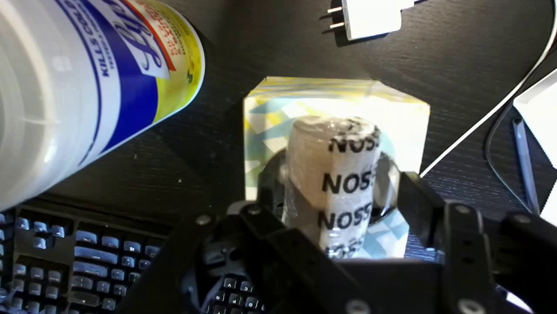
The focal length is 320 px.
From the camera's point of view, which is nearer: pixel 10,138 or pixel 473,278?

It's pixel 473,278.

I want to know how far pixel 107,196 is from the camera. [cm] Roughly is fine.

Depth: 36 centimeters.

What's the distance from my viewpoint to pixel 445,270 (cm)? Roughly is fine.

Pixel 445,270 sits about 9 centimeters away.

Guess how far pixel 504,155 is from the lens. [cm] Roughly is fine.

33 centimeters.

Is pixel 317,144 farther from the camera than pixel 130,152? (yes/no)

no

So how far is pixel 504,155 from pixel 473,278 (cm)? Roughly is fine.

My estimate is 31 centimeters.

